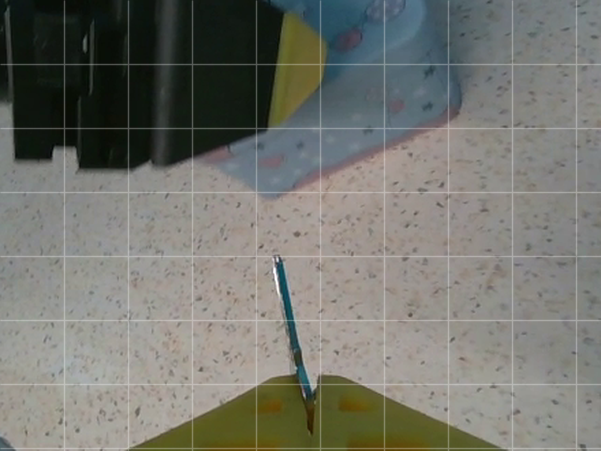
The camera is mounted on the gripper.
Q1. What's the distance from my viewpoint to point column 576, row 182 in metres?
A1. About 0.231 metres

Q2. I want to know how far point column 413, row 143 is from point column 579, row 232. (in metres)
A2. About 0.090 metres

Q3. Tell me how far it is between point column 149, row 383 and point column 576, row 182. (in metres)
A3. About 0.246 metres

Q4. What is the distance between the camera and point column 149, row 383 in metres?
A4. About 0.309 metres

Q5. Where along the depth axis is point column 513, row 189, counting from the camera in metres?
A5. About 0.243 metres

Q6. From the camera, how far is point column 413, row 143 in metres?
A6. About 0.274 metres

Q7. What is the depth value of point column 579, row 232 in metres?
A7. About 0.225 metres

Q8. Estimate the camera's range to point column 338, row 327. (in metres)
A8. About 0.264 metres

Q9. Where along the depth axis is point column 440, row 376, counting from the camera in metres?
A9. About 0.235 metres

